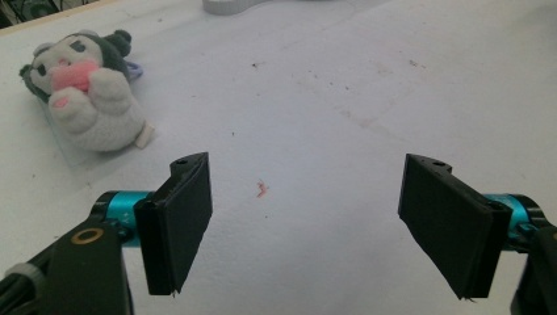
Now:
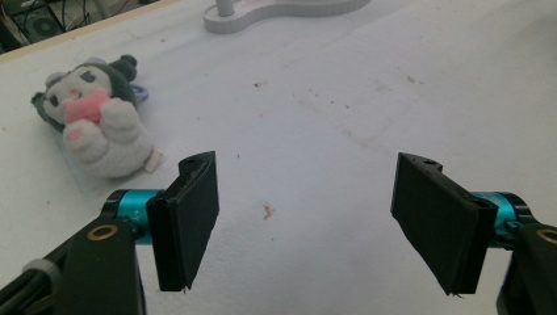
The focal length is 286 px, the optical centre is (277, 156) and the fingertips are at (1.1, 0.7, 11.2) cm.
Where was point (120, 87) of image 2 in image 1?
[112, 59]
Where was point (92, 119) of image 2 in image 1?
[80, 87]
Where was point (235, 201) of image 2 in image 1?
[228, 178]
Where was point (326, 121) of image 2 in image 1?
[325, 102]
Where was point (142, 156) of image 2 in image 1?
[133, 131]
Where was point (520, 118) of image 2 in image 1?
[524, 103]
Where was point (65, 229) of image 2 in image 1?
[50, 202]
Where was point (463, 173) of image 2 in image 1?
[465, 156]
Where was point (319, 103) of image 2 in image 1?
[319, 84]
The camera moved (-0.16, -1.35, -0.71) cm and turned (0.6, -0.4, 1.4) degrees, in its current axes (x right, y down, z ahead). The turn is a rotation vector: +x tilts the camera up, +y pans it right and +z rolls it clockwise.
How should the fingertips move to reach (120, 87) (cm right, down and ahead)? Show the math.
In image 1: (112, 59)
Lens distortion: small
With the camera's turn undone = (112, 59) rotated by (-0.6, 0.4, -1.4) degrees = (113, 67)
Parallax in y = 67 - 87 = -20 px
Pixels from centre = 67 - 156 = -89 px
Depth = (focal length × move down - pixels from centre × move ahead) / parallax = (286 × (-1.35) - (-89) × (-0.71)) / (-20) = (-386.1 - 63.19) / (-20) = -449.29 / (-20) = 22.5 cm
Right of the camera = (x - centre x) × depth / focal length = (120 - 277) × 22.5 / 286 = -12.4 cm
Down from the camera = (y - centre y) × depth / focal length = (87 - 156) × 22.5 / 286 = -5.4 cm
Offset = (right, down, depth) - fingertips = (-12.4, -5.4, 22.5) - (1.1, 0.7, 11.2) = (-13.5, -6.1, 11.3) cm
Is that point where the fingertips would close? no
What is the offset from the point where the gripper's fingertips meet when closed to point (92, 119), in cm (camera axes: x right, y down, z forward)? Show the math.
In image 1: (80, 87)
Lens distortion: small
With the camera's turn undone = (80, 87) rotated by (-0.6, 0.4, -1.4) degrees = (82, 95)
Parallax in y = 95 - 119 = -24 px
Pixels from centre = 95 - 156 = -61 px
Depth = (focal length × move down - pixels from centre × move ahead) / parallax = (286 × (-1.35) - (-61) × (-0.71)) / (-24) = (-386.1 - 43.31) / (-24) = -429.41 / (-24) = 17.9 cm
Right of the camera = (x - centre x) × depth / focal length = (92 - 277) × 17.9 / 286 = -11.6 cm
Down from the camera = (y - centre y) × depth / focal length = (119 - 156) × 17.9 / 286 = -2.3 cm
Offset = (right, down, depth) - fingertips = (-11.6, -2.3, 17.9) - (1.1, 0.7, 11.2) = (-12.7, -3.0, 6.7) cm
Is that point where the fingertips would close? no
